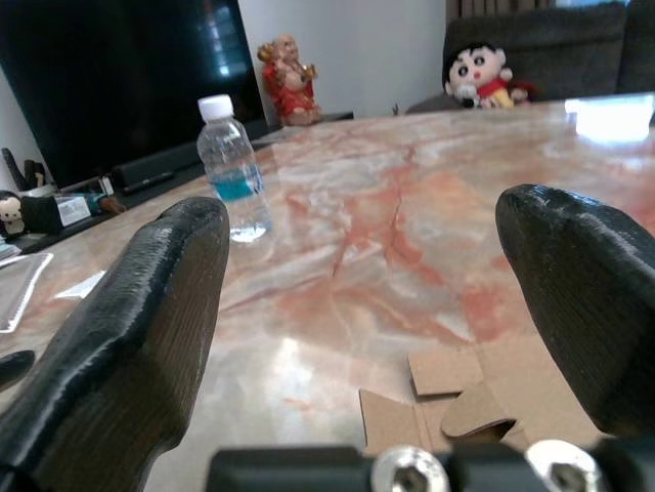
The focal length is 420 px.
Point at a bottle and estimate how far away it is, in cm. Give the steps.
Pixel: (226, 153)
Endpoints: (205, 98), (258, 238)
Size in the image = sqrt((258 - 205)**2 + (238 - 98)**2) = 150 px
Real size ~ 14.0 cm
Depth = focal length * real size / size in the image = 420 * 14.0 / 150 = 39.2 cm
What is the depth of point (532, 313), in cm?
9.0
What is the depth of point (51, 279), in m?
0.426
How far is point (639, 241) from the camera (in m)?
0.064
